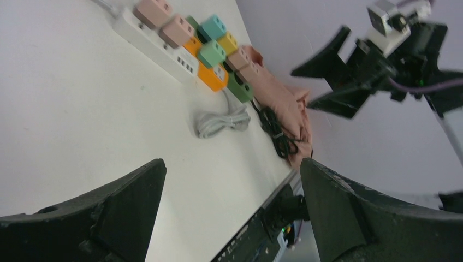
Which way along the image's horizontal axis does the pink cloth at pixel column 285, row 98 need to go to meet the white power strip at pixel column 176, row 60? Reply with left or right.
Left.
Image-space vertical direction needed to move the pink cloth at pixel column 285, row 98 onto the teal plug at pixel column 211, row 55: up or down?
Up.
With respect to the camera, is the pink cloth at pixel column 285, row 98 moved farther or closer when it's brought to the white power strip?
Closer.
